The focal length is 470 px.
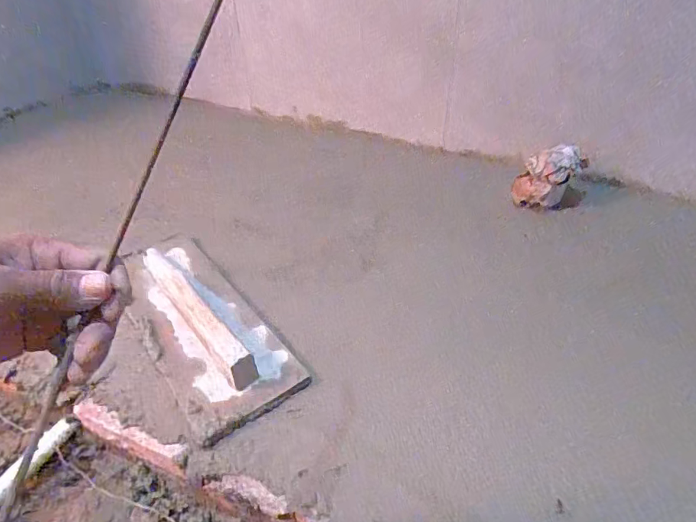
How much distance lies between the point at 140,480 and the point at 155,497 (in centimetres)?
3.2

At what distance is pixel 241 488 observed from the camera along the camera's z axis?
0.565 metres

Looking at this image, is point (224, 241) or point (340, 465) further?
point (224, 241)

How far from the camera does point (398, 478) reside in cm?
57.2

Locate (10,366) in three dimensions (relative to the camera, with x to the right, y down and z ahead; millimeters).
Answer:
(-504, 157, 696)

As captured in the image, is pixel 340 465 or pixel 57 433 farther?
pixel 57 433

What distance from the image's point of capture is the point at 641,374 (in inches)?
25.78

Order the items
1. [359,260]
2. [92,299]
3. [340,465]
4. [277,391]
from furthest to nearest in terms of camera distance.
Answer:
[359,260] → [277,391] → [340,465] → [92,299]

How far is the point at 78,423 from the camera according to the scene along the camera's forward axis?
673 millimetres

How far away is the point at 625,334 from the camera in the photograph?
71.4 cm

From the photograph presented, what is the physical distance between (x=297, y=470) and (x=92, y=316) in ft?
1.286

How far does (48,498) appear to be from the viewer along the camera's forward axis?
2.059 ft

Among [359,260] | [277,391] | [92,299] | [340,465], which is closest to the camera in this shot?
[92,299]

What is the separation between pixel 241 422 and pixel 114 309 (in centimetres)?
38.4

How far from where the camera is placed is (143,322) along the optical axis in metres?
0.756

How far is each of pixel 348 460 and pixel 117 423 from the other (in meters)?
0.321

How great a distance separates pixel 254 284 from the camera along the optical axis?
961 mm

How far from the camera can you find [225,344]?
25.29 inches

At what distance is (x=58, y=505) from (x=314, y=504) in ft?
1.179

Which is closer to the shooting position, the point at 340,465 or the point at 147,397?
the point at 340,465

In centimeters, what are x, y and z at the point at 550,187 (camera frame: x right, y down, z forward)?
(42.6, -15.5, 98.2)

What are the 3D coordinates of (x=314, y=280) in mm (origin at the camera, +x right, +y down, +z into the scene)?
(-69, 40, 950)

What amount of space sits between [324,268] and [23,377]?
1.722 feet
